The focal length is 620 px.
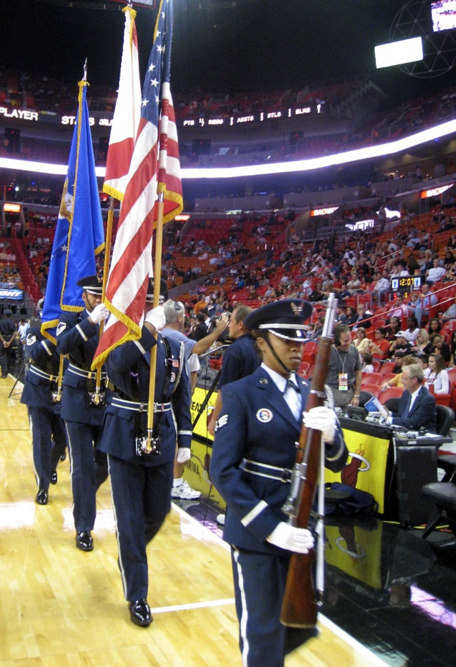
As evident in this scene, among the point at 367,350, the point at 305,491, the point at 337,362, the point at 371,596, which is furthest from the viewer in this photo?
the point at 367,350

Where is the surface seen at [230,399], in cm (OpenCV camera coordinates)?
(1, 24, 231)

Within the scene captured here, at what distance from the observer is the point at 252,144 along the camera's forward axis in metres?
39.2

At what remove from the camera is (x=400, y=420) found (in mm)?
6223

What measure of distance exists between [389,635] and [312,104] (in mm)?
35965

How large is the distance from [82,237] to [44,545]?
110 inches

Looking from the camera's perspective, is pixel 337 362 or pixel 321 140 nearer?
pixel 337 362

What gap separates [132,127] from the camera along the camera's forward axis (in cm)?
459

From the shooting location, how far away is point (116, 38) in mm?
34156

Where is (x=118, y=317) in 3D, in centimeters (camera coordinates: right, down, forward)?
(-66, -10, 372)

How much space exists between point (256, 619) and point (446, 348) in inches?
346

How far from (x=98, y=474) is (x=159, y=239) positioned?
2.37 metres

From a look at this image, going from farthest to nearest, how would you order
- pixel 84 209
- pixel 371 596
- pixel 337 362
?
1. pixel 337 362
2. pixel 84 209
3. pixel 371 596

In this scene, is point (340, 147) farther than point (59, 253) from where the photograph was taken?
Yes

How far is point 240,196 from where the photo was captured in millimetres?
38312

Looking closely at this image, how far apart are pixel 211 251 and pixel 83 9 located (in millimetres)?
13706

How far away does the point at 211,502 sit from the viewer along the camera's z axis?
6.11 metres

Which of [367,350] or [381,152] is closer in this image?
[367,350]

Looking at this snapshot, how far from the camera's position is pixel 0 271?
90.5 ft

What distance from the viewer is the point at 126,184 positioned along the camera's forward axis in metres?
4.34

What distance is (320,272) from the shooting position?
21.9 metres

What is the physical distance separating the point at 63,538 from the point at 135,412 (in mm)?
1883

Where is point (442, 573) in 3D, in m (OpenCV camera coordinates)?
(1.53, 1.72, 4.43)
